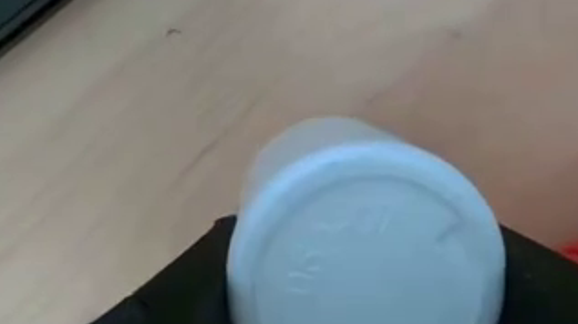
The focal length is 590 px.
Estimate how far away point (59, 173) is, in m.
0.140
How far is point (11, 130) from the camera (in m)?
0.138
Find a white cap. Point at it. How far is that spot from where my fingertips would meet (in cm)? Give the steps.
Where the fingertips would meet: pixel (348, 235), depth ≈ 11.0 cm
White cap: pixel (367, 263), depth ≈ 8.0 cm
Forward = object depth - fingertip depth = 8.0 - 11.0 = -3.0 cm
Right of the fingertips ≈ 0.0 cm
Down from the fingertips ≈ -0.1 cm
Total distance = √(forward² + right² + down²) = √((-3.0)² + 0.0² + (-0.1)²) = 3.0 cm
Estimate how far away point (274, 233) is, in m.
0.079
